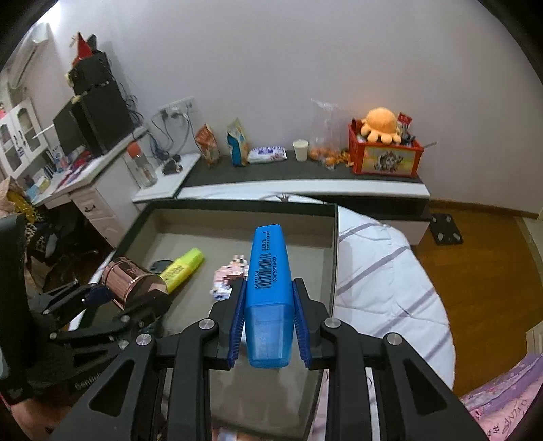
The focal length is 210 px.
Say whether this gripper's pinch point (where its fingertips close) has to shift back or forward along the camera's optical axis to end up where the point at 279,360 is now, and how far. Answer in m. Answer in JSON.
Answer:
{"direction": "back", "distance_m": 0.042}

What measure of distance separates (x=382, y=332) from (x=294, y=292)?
144mm

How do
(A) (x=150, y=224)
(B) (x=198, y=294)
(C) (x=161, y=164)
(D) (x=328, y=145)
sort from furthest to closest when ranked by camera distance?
1. (C) (x=161, y=164)
2. (D) (x=328, y=145)
3. (A) (x=150, y=224)
4. (B) (x=198, y=294)

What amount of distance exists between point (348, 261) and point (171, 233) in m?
0.266

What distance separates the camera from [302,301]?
0.094 meters

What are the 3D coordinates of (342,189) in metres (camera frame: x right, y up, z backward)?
(0.302, 0.176, -0.802)

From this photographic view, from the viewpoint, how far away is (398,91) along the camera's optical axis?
2.235 ft

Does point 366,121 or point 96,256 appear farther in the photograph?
point 96,256

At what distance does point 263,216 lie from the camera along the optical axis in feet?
0.856

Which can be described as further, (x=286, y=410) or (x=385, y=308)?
(x=385, y=308)

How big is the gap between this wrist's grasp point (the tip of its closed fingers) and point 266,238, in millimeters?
36

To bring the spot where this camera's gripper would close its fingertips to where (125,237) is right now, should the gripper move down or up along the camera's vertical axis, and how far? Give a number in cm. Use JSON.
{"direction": "up", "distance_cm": 2.9}

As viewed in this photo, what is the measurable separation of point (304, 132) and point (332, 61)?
409mm

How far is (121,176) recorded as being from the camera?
876 mm

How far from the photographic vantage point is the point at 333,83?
74.5cm

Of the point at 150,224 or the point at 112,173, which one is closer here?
the point at 150,224

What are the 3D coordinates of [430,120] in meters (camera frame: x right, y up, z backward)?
(0.857, 0.589, -0.731)

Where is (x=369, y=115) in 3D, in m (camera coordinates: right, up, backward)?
(0.438, 0.506, -0.720)

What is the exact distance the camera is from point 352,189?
2.606ft

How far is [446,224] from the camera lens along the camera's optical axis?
102.4cm

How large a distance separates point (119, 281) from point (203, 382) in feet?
0.438

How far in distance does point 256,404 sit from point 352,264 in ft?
0.614

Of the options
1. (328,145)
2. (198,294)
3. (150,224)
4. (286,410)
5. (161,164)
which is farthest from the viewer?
(161,164)

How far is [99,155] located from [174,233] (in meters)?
0.973

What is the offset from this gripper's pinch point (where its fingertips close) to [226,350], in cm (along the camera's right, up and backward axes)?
(-1.6, -0.6, 6.3)

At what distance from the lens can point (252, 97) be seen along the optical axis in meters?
0.863

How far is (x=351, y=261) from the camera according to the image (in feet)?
0.776
